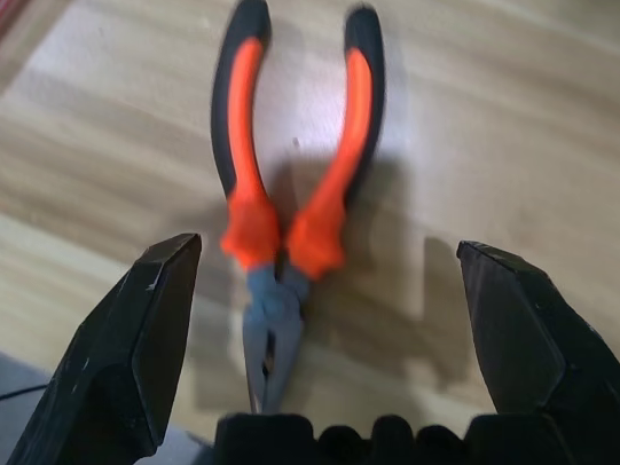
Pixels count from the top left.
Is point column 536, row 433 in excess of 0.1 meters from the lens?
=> nope
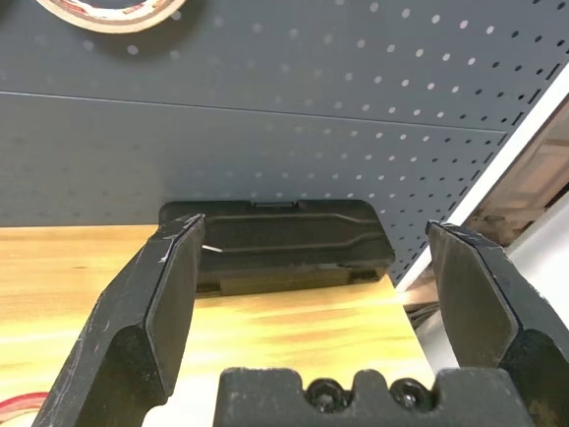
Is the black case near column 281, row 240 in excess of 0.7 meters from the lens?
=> nope
